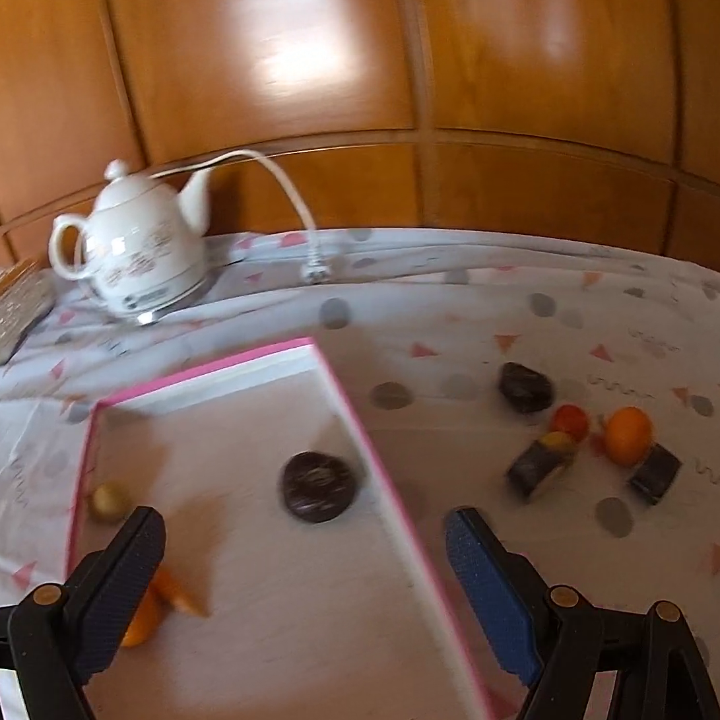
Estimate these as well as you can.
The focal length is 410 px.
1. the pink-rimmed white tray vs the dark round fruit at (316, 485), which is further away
the dark round fruit
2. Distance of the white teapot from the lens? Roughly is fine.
0.40 meters
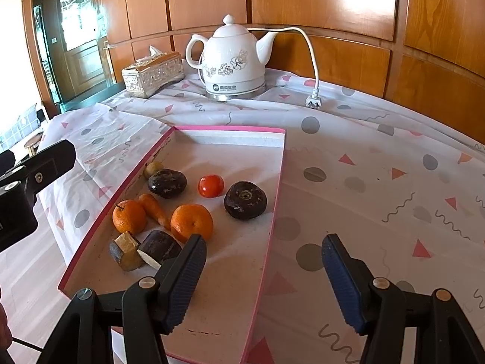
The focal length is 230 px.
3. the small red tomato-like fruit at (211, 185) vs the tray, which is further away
the small red tomato-like fruit
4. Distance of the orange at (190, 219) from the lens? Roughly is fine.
0.20 meters
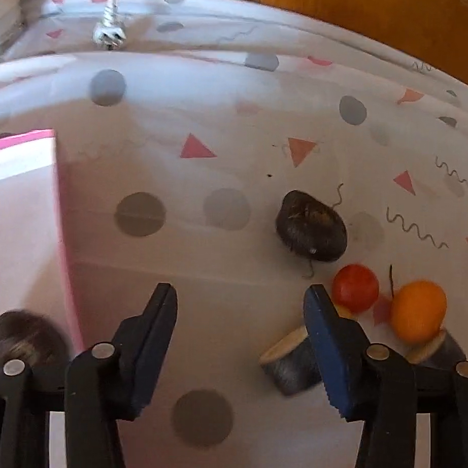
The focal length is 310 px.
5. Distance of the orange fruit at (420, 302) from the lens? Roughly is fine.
0.16 meters
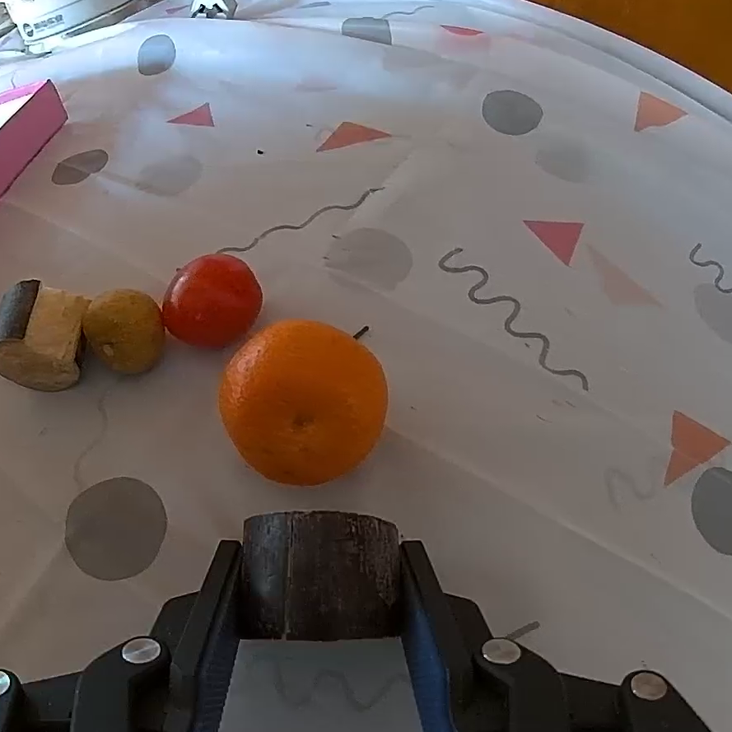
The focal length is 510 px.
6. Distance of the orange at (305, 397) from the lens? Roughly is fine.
0.11 meters
